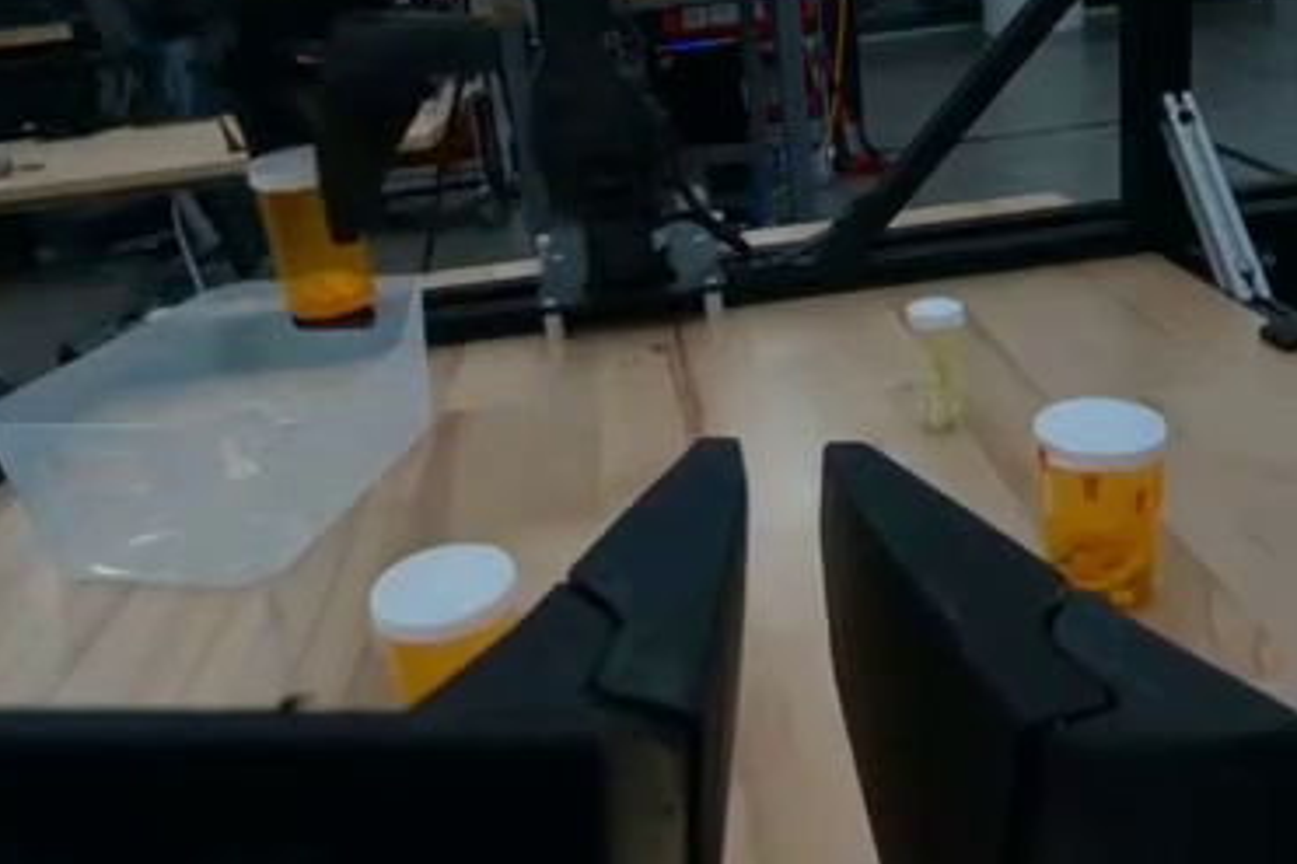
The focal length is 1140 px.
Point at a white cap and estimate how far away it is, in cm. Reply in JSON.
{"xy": [445, 592], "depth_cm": 34.7}
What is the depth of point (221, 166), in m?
2.164
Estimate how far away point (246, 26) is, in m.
0.435
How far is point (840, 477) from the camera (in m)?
0.097
